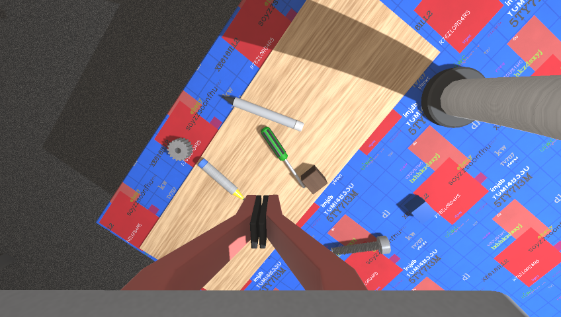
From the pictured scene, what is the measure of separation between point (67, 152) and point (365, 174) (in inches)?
51.25

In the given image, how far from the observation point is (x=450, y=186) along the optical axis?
17.78 inches

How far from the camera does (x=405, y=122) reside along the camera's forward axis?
1.402ft

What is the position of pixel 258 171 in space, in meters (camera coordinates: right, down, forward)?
(-0.038, 0.022, 0.456)

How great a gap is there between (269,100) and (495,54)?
34.8 centimetres

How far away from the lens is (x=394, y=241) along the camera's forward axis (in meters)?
0.482

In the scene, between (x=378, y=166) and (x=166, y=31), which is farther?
(x=166, y=31)

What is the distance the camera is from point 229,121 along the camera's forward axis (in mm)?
436

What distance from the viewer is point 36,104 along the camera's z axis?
1.117 m

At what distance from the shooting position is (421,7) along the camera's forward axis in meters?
0.385

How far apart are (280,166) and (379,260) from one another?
0.260 meters

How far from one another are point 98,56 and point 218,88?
0.941 metres

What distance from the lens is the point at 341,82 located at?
1.355ft

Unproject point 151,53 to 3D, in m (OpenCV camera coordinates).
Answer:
(-0.513, -0.419, 1.046)

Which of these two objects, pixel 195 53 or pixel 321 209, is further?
pixel 195 53

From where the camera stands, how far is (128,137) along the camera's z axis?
113.7 cm

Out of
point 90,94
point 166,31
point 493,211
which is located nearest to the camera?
point 493,211

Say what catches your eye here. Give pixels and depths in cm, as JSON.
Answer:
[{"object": "marker", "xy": [265, 113], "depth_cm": 41.5}, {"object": "screwdriver", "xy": [278, 149], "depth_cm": 42.8}, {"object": "cube", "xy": [313, 179], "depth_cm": 42.4}, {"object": "bolt", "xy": [365, 246], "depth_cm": 46.4}, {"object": "gear", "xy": [180, 149], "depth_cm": 45.2}]
